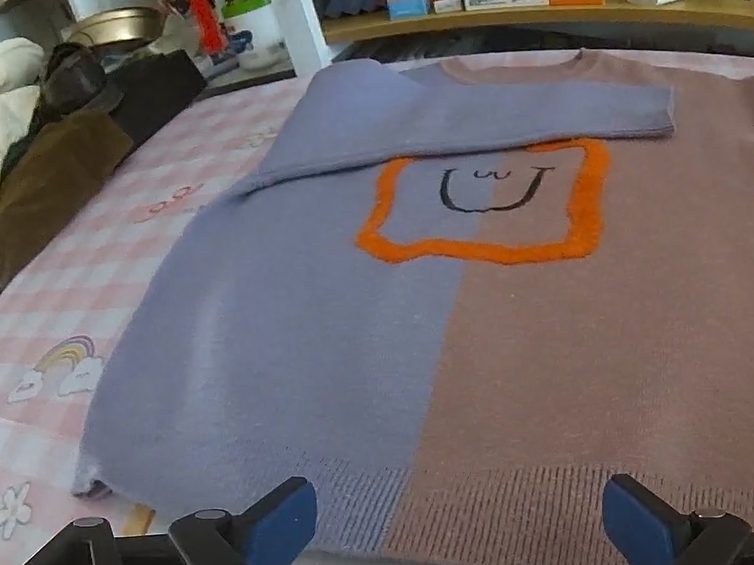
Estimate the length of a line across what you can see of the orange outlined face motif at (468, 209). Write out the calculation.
True span ≈ 13.3 cm
Opposite edges: (365, 221), (602, 195)
Span in the image = sqrt((602 - 365)^2 + (221 - 195)^2) = 238 px
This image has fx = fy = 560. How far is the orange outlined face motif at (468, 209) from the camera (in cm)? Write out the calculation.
Depth = focal length * true span / span in the image = 560 * 13.3 / 238 = 31.3 cm
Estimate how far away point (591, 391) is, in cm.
20.8
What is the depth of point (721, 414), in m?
0.190
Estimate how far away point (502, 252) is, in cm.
27.2
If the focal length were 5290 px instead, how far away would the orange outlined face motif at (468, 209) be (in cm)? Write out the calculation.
Depth = focal length * true span / span in the image = 5290 * 13.3 / 238 = 295.6 cm
